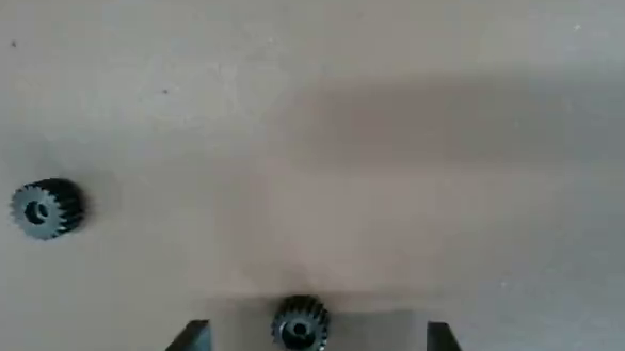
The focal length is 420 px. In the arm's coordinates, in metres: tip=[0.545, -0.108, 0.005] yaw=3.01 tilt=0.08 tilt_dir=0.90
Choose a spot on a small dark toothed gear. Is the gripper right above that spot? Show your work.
Small dark toothed gear: at (48, 207)
Spot straight below the gripper: (321, 332)
Error right in the picture ≈ -0.099 m
Error up in the picture ≈ 0.048 m
Picture right, in the arm's axes = (cos(yaw), sin(yaw)) = (cos(3.01), sin(3.01)) = (-0.991, 0.131)
Picture up, in the arm's axes = (-sin(yaw), cos(yaw)) = (-0.131, -0.991)
Move = error right * picture right + error up * picture up = -0.099 * (-0.991, 0.131) + 0.048 * (-0.131, -0.991) = (0.092, -0.061) m
Goal = tip + move = (0.545, -0.108) + (0.092, -0.061) = (0.637, -0.169) m
Length of the move = sqrt(0.092^2 + (-0.061)^2) = 0.110 m
Lined up (within 0.02 m)? 0.110 >= 0.02, so no
